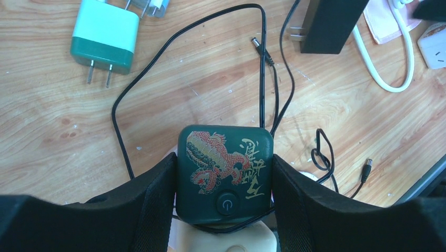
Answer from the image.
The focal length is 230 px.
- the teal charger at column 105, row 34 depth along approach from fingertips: 7.5cm
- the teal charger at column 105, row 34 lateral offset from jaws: 9.0cm to the left
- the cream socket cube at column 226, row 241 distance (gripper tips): 5.1cm
